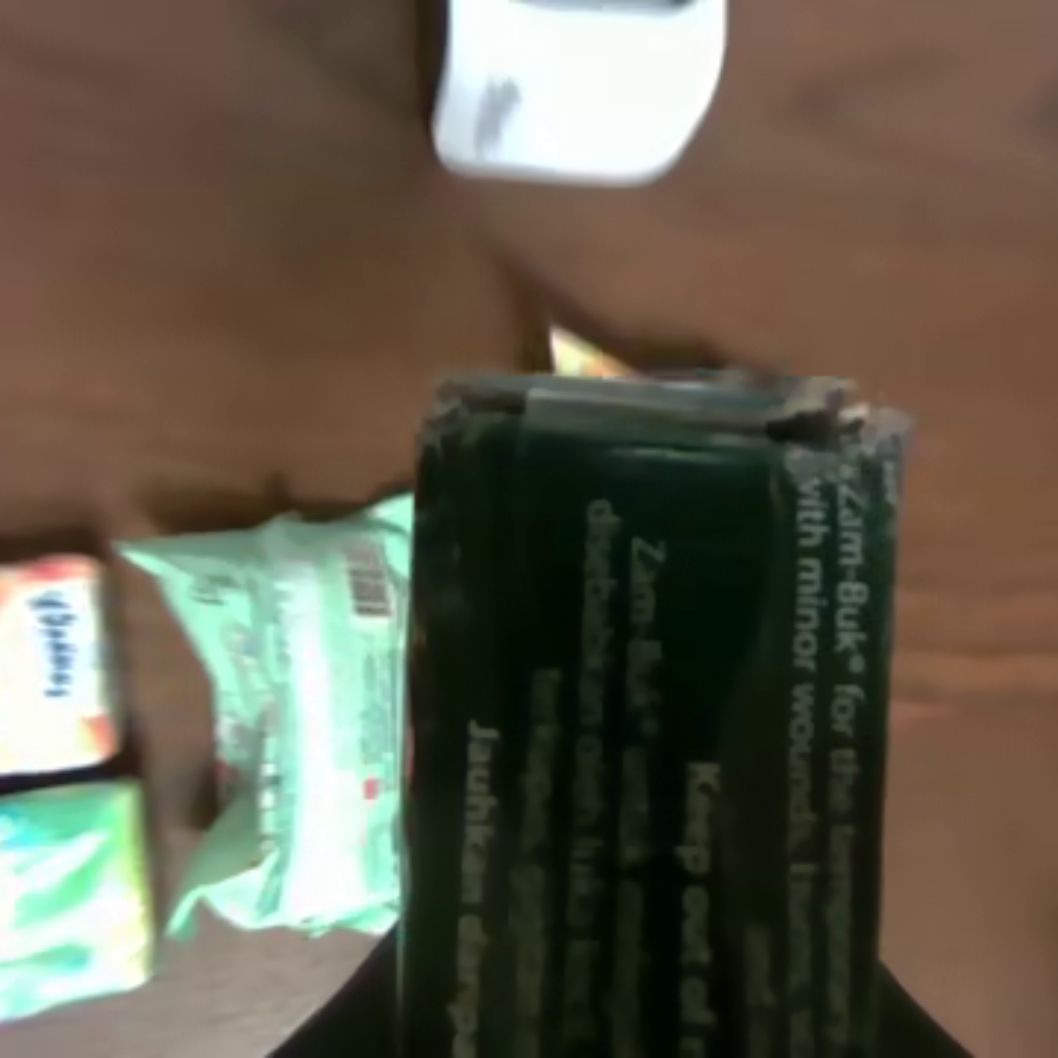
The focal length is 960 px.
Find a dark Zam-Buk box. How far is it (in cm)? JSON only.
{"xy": [648, 677], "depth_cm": 6.2}
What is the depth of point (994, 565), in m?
0.387
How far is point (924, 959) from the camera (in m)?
0.352
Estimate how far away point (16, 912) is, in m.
0.229
